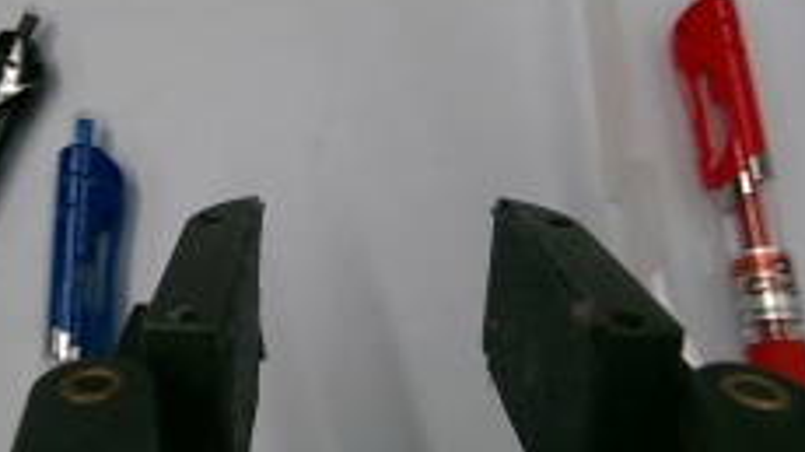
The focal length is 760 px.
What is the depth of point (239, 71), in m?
0.195
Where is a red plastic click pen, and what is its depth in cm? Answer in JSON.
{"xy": [712, 57], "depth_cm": 18.1}
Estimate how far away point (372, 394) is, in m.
0.161
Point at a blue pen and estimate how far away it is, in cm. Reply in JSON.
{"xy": [92, 183], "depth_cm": 17.2}
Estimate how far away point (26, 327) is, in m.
0.170
